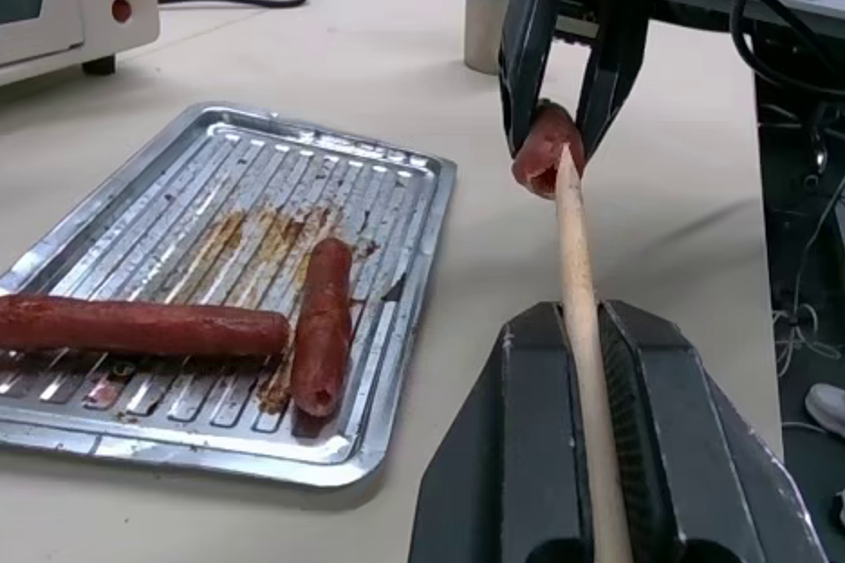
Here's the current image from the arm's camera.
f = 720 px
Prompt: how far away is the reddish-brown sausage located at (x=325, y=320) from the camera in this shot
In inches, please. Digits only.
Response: 9.1

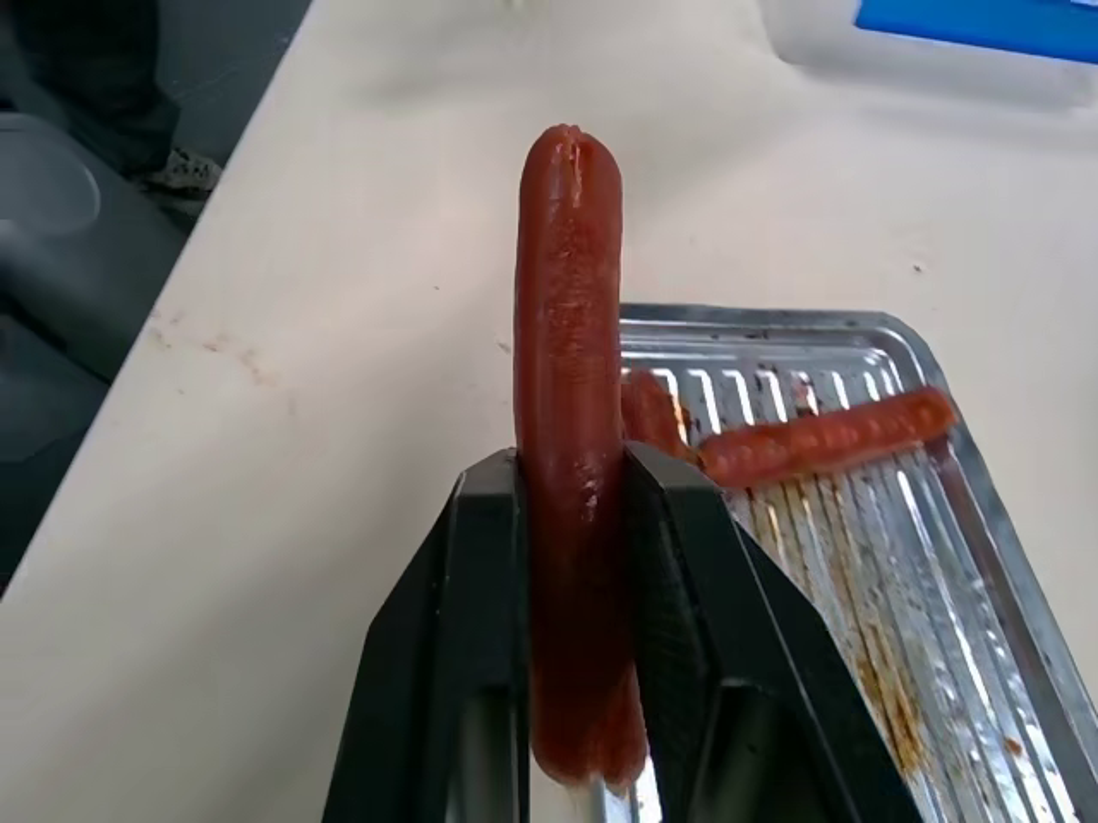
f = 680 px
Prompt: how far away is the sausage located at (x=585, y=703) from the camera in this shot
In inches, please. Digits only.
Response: 3.4

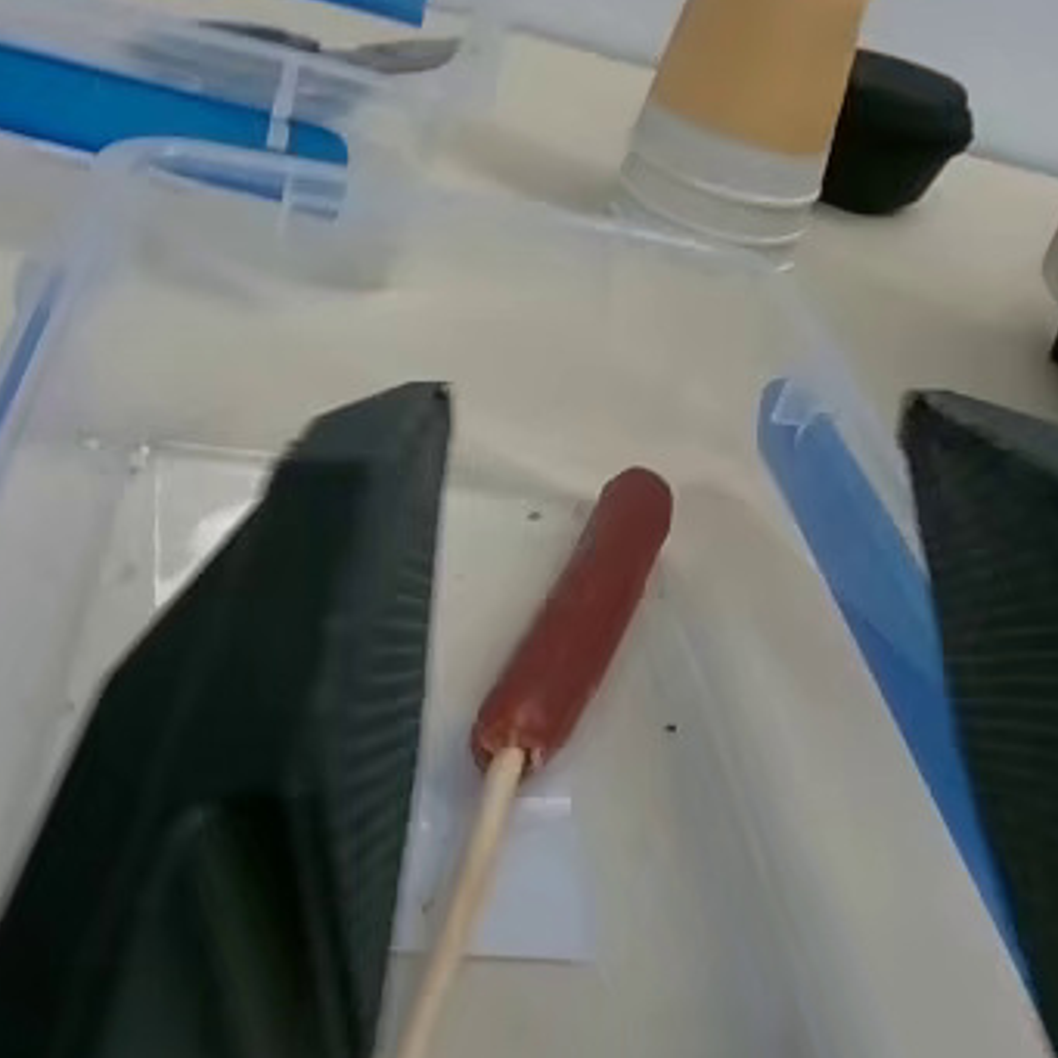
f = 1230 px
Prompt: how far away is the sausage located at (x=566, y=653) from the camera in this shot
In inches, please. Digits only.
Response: 8.4

